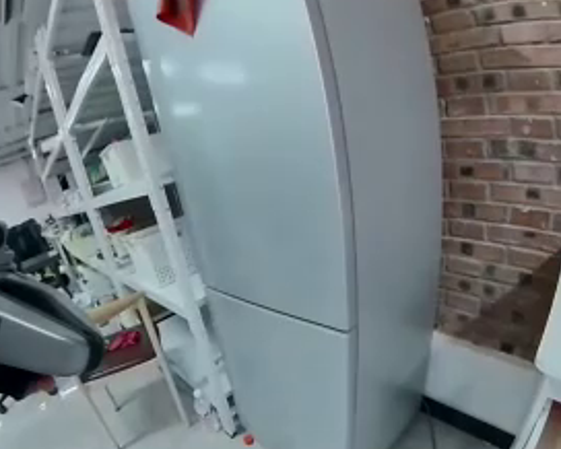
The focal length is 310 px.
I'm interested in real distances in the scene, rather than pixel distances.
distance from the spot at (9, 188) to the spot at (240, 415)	6.1 m
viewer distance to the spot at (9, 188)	4.6 m
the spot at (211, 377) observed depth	1.1 m
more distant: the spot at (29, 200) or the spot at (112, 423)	the spot at (29, 200)
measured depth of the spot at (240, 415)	1.1 m
